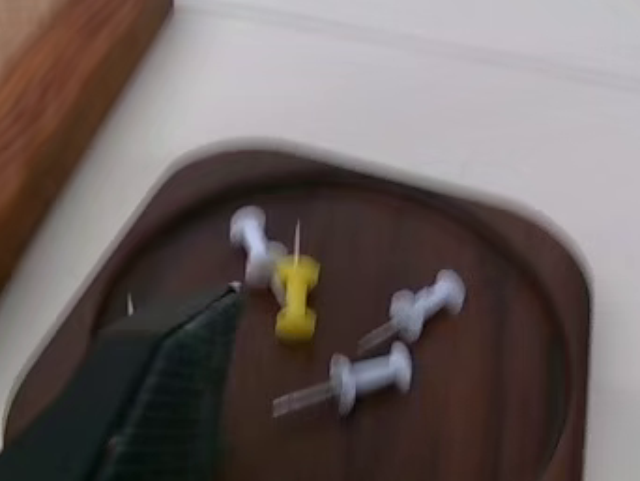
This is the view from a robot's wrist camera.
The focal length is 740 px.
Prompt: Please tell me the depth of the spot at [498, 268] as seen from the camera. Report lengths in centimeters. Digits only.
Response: 15.7

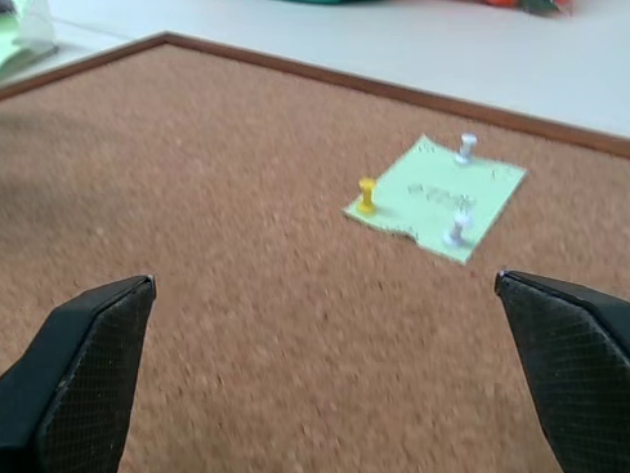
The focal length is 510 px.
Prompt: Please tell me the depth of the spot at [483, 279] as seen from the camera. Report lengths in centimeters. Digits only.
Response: 17.4

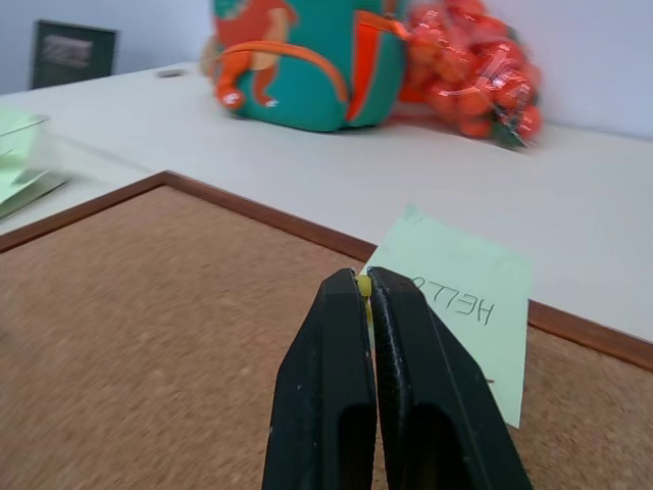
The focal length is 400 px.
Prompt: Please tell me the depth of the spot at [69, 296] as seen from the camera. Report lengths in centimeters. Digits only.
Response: 20.8

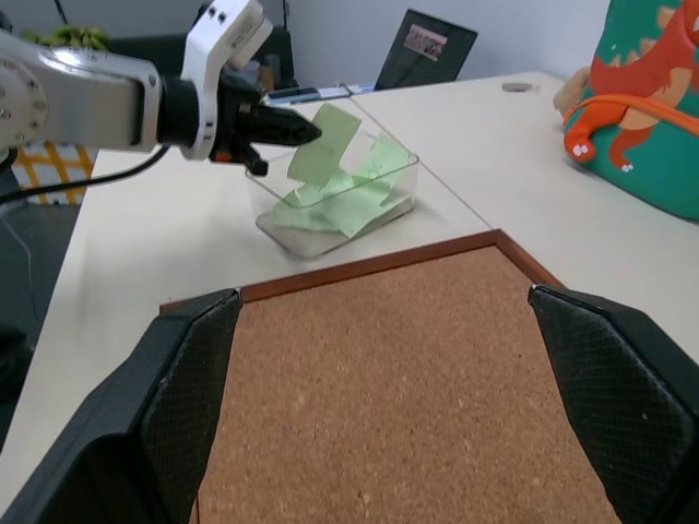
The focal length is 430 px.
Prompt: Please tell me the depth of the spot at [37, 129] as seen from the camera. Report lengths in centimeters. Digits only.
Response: 26.0

